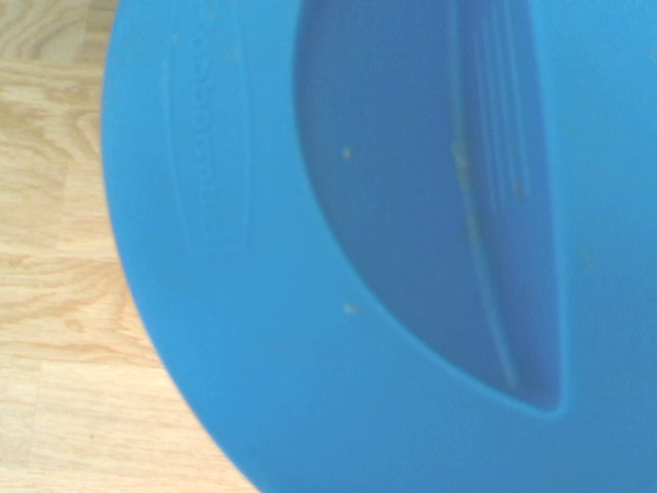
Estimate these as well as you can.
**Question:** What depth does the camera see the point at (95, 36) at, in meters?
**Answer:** 0.324m

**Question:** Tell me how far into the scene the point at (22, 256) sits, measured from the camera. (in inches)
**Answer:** 12.2in

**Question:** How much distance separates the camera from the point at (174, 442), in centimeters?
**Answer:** 30.1cm

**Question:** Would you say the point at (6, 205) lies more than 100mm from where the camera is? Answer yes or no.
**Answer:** Yes

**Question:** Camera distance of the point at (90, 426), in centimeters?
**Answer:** 30.0cm

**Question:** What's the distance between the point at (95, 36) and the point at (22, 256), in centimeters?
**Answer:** 11.8cm

